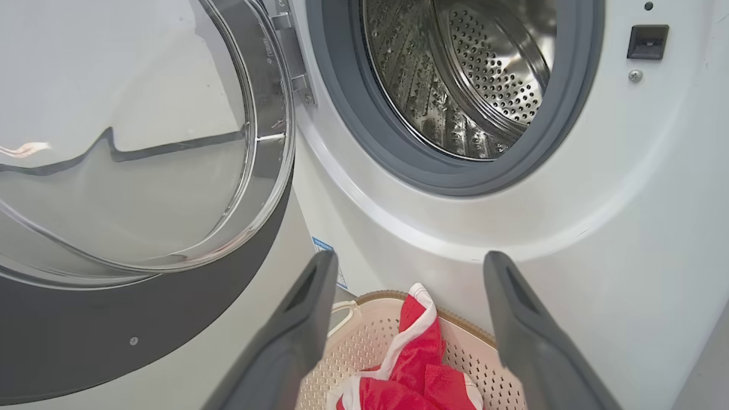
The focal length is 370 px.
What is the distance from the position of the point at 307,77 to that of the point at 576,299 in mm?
452

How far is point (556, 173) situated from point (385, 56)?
0.479m

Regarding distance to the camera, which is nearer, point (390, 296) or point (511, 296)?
point (511, 296)

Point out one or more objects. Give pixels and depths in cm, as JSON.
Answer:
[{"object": "basket", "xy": [369, 297], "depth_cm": 56.7}, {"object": "grey gasket", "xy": [339, 104], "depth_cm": 52.9}, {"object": "steel drum", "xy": [474, 59], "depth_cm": 76.2}]

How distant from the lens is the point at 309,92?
559 millimetres

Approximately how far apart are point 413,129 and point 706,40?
15.27 inches

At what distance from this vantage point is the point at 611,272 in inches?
12.53

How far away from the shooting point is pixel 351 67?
1.753 ft

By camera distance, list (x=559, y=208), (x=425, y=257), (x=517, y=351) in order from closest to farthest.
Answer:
1. (x=517, y=351)
2. (x=559, y=208)
3. (x=425, y=257)

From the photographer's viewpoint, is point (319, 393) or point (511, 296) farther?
point (319, 393)

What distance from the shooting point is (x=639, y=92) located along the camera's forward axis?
10.32 inches

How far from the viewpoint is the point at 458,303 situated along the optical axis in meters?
0.501

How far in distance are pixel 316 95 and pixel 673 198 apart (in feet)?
1.492

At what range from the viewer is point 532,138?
0.338 metres

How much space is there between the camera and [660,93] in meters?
0.250

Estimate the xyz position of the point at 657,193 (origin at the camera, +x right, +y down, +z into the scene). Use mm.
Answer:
(227, -10, 263)

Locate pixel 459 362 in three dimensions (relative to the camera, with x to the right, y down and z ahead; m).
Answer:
(0.140, 0.233, 0.517)

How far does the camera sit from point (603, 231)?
1.006ft
